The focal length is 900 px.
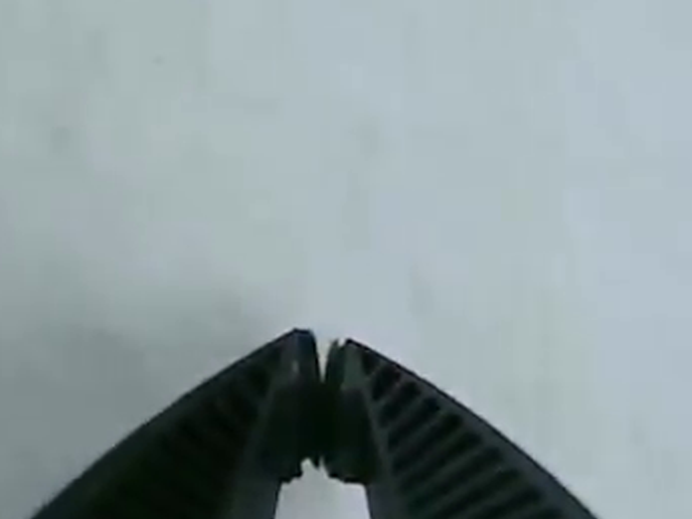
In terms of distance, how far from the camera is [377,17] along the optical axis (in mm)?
165

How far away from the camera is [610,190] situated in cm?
16.6

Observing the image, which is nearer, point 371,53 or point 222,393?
point 222,393

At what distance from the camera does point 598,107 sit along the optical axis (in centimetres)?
16.8

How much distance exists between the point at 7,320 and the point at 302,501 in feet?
0.185

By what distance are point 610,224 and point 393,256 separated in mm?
41

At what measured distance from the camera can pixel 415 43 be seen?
165 mm

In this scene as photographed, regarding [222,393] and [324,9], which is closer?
[222,393]

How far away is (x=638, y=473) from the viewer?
6.30 inches

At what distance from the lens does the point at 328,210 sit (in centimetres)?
15.9

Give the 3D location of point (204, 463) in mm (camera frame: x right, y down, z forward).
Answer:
(-16, 24, 107)

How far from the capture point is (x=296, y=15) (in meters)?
0.163

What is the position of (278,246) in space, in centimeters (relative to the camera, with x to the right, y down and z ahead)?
(-1.2, -0.2, 15.7)

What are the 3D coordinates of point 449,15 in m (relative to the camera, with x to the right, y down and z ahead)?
(0.019, -0.045, 0.166)

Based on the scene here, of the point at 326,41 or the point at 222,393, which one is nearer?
the point at 222,393

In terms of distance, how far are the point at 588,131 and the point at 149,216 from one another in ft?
0.265

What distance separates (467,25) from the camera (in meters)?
0.167

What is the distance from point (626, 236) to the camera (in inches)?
6.50

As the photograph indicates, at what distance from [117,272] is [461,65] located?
0.071 m

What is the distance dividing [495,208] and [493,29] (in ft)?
0.111

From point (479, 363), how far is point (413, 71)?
5.4cm
